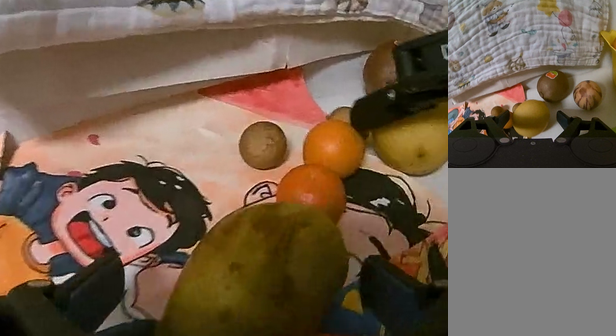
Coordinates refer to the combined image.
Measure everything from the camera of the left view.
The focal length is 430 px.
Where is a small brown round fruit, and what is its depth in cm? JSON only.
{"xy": [262, 144], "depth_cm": 23.7}
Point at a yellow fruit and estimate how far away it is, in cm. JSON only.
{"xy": [415, 146], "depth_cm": 22.3}
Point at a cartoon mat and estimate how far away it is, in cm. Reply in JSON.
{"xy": [6, 218], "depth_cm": 19.5}
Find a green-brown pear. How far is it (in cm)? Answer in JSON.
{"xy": [255, 285], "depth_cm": 11.4}
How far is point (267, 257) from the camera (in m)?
0.117
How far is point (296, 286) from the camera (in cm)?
11.6
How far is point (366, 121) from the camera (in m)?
0.218
